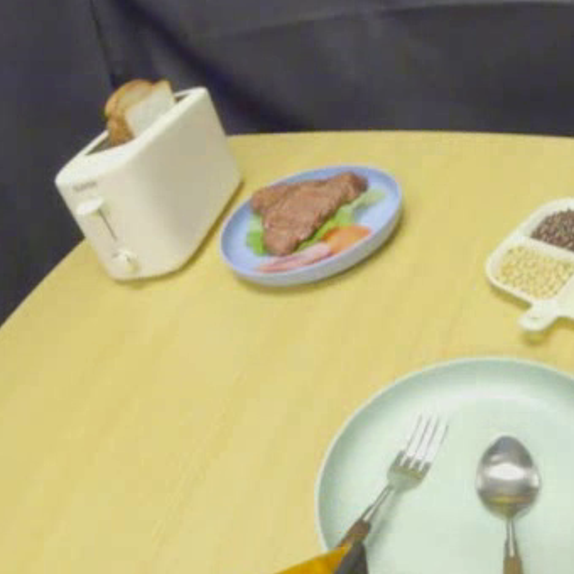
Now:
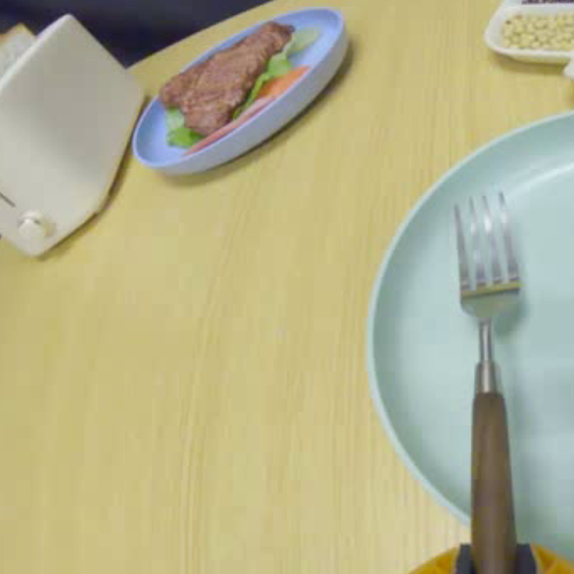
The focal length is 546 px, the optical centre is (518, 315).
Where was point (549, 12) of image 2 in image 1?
[542, 252]
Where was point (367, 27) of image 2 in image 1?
[420, 204]
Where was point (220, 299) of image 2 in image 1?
[239, 391]
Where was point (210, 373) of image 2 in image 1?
[214, 437]
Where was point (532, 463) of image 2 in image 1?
[377, 559]
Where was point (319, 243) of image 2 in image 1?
[316, 381]
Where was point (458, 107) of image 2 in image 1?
[446, 313]
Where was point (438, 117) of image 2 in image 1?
[430, 317]
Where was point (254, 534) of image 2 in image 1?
[202, 541]
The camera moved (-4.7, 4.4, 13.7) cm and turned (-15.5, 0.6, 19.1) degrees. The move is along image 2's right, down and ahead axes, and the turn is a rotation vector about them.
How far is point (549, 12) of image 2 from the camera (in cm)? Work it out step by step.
Match in image 1: (542, 252)
Lens distortion: too large to triangulate
Depth ≈ 32.7 cm
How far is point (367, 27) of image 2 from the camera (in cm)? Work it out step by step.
Match in image 1: (420, 204)
Lens distortion: too large to triangulate
Depth ≈ 40.2 cm
